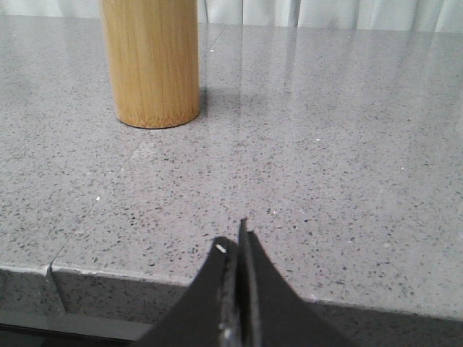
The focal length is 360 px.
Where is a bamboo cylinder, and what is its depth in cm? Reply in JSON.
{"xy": [150, 34], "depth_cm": 27.8}
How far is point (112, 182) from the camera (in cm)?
25.1
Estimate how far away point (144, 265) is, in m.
0.19
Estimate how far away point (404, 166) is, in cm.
27.3
